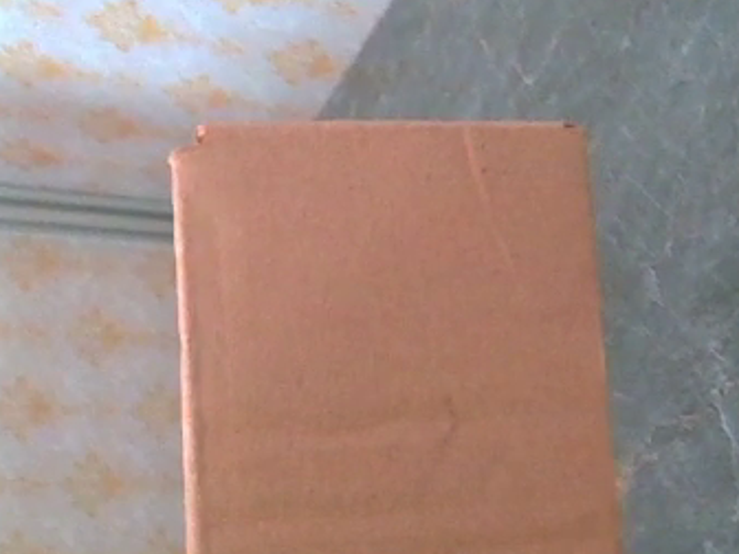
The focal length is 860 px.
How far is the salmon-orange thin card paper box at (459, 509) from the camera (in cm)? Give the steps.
True size ~ 4.2 cm
Endpoints: (187, 524), (613, 501)
Apparent size = sqrt((613 - 187)**2 + (524 - 501)**2) = 427 px
Distance = focal length * true size / apparent size = 860 * 4.2 / 427 = 8.5 cm
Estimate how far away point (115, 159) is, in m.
0.767
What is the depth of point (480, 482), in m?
0.085
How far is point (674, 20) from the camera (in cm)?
32.2
